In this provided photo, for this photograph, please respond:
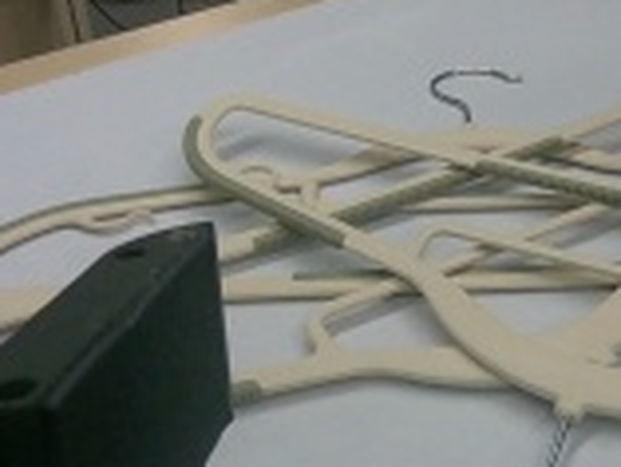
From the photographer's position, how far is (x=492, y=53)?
51.5cm

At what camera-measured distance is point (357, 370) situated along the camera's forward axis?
283 mm

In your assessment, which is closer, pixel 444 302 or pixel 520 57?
pixel 444 302

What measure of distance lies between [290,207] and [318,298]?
1.99 inches

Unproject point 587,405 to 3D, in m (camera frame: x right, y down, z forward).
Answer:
(0.086, 0.054, 0.258)

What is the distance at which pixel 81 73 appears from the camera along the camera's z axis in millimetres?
524

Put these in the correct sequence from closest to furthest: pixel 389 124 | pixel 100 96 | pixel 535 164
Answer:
pixel 535 164 < pixel 389 124 < pixel 100 96

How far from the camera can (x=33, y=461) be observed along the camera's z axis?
0.071m

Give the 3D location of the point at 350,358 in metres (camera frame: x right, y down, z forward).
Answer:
(0.014, 0.041, 0.288)

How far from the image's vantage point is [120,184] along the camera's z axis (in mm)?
408

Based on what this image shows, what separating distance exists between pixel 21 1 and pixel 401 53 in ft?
4.760

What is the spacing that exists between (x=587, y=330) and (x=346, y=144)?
17.5cm

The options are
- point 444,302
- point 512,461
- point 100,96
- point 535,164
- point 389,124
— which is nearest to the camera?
point 512,461

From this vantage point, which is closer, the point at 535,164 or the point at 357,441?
the point at 357,441

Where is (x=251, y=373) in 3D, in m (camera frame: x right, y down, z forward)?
(-0.018, 0.045, 0.286)

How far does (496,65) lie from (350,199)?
0.176 metres

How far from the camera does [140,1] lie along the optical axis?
6.242ft

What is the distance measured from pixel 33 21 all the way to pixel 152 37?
1.394 m

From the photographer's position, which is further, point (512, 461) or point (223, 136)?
point (223, 136)

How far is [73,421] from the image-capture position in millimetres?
72

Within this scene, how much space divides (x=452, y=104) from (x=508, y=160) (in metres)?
0.085

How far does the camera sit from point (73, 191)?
1.336 feet

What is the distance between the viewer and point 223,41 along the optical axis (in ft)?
1.826
